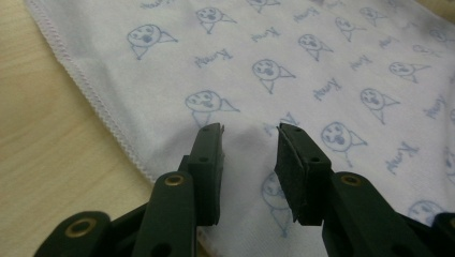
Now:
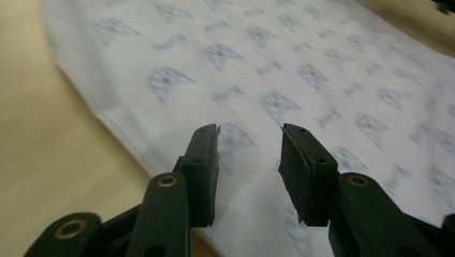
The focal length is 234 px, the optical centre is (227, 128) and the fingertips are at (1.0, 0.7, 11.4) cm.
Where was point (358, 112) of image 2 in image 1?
[364, 86]
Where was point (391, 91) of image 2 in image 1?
[405, 65]
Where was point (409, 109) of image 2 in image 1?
[427, 83]
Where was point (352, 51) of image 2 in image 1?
[363, 23]
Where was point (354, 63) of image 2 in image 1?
[364, 36]
